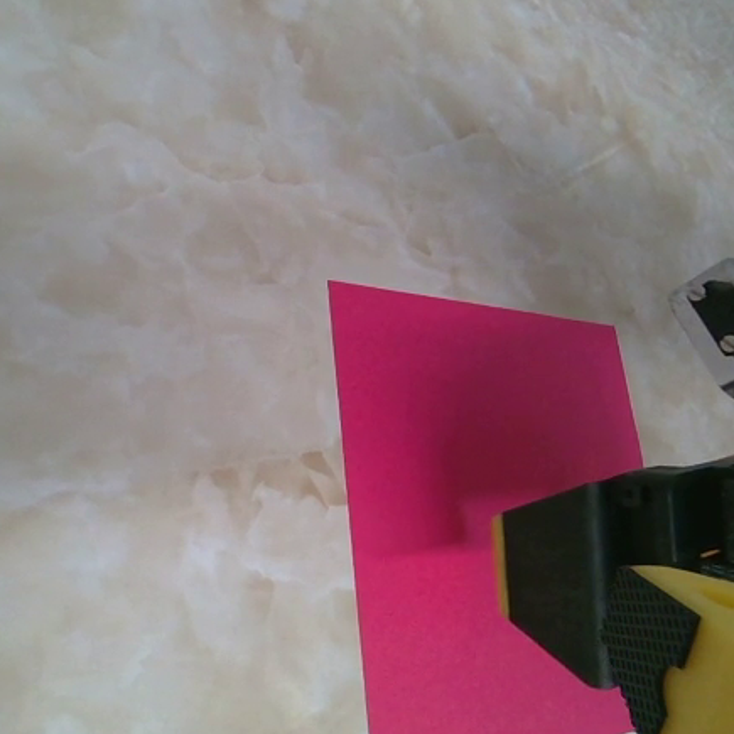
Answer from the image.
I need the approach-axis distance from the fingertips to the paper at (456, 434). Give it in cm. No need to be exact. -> 17
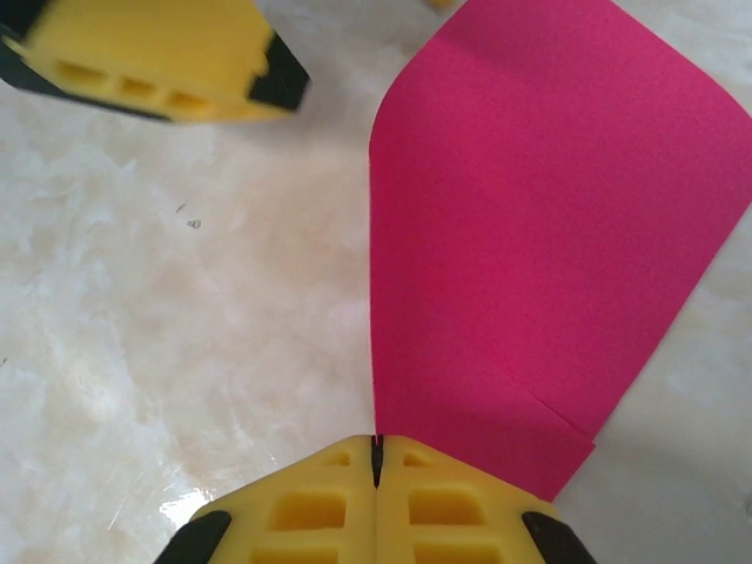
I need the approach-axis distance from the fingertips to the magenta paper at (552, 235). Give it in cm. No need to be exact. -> 6
